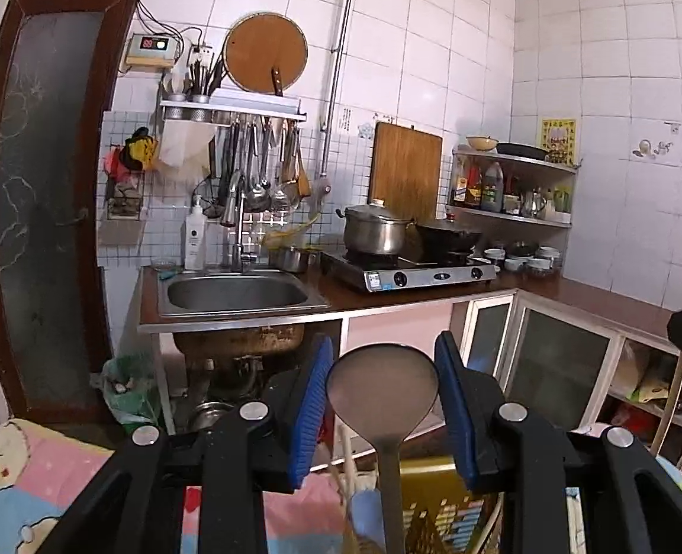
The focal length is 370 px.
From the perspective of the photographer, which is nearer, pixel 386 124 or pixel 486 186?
pixel 386 124

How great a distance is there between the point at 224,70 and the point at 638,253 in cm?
217.3

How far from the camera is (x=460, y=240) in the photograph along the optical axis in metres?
1.511

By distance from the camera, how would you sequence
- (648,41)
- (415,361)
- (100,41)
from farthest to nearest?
1. (648,41)
2. (100,41)
3. (415,361)

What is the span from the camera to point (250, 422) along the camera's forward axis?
0.252 feet

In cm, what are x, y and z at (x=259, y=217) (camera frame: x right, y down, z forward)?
(-33.9, -24.0, 146.7)

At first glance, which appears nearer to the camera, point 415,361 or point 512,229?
point 415,361

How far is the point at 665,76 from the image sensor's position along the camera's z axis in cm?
112.7

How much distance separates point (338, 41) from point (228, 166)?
77.0 cm

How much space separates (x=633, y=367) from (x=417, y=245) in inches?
44.58

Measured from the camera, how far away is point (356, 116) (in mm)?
1598

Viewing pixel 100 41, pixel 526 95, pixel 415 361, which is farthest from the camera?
pixel 526 95

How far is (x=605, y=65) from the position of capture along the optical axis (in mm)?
1439

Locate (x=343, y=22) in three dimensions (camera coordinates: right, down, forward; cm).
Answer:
(-2.2, -116.5, 139.5)

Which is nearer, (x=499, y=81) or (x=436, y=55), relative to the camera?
(x=436, y=55)

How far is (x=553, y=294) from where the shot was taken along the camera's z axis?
1.497 metres

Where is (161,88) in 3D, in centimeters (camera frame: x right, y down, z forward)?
(-70.0, -69.0, 113.2)

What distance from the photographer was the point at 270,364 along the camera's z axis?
4.922 feet

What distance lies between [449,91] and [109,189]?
1.780m

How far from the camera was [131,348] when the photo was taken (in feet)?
4.504

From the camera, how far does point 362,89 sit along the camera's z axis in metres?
1.569

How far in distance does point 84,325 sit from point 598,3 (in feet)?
10.645

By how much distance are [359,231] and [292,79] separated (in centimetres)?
72.4
